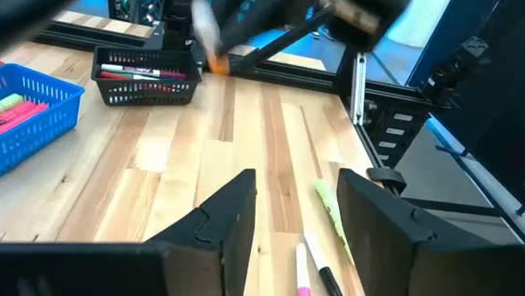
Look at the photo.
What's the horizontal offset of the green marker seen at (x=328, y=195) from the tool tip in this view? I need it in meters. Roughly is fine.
Maybe 0.06 meters to the right.
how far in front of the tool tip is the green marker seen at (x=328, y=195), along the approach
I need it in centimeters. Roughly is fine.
Looks like 25 centimeters.
